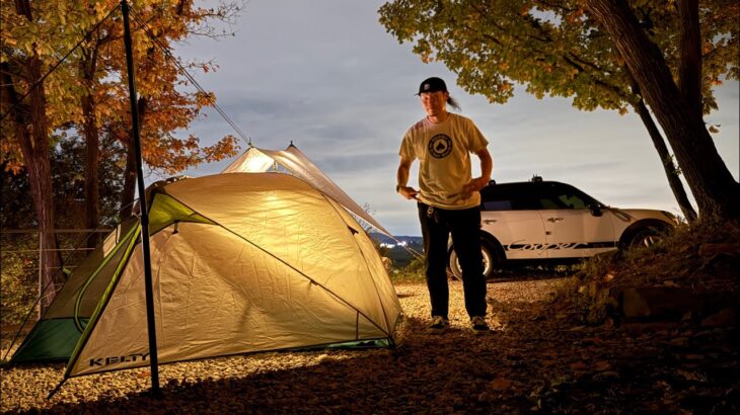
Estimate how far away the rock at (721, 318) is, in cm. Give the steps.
Opposite edges: (701, 322), (736, 318)
Real span ≈ 26.6 cm
Apparent span = √((736 − 701)² + (322 − 318)²) = 35 px
Focal length ≈ 540 px
Distance = focal length × real span ÷ apparent span = 540 × 26.6 ÷ 35 = 410.4 cm
